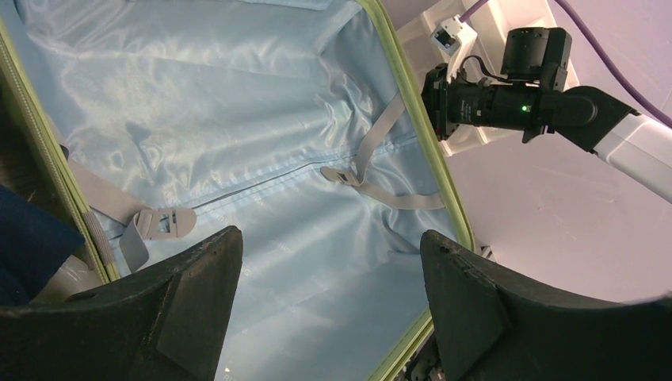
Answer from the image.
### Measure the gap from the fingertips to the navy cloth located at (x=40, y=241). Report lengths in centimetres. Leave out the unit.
14.7

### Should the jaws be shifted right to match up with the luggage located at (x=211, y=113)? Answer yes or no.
No

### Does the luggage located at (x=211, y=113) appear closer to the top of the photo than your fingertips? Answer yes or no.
Yes

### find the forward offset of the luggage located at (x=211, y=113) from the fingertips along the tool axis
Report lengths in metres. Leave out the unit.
0.231

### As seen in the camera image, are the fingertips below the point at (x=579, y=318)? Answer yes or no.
No

